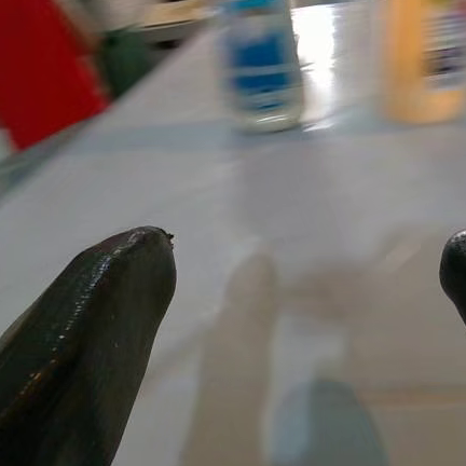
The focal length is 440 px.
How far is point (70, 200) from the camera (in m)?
0.258
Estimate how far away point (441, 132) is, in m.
0.270
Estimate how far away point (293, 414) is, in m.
0.134
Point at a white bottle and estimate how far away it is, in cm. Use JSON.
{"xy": [262, 72], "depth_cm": 27.1}
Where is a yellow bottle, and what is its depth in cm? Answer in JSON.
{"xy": [429, 10], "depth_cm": 23.6}
